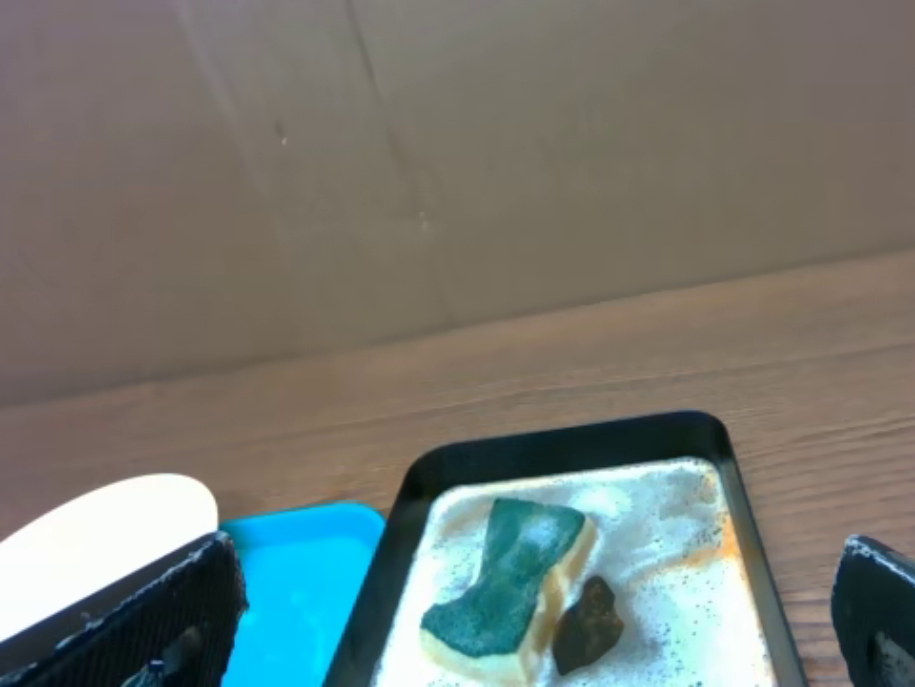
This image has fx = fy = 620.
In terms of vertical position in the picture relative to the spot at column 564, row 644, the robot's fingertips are further up.
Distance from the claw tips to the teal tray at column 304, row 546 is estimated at 34.0 cm.
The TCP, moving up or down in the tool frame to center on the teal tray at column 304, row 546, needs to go 20.8 cm down.
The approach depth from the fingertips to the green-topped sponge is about 11.8 cm.
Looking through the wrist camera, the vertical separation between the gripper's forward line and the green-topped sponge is 15.3 cm down.
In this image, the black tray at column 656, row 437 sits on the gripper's right.
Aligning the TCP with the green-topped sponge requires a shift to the left.
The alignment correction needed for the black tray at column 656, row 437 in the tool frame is 7.1 cm right and 13.3 cm down.
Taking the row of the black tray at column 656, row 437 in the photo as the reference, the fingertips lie below it.
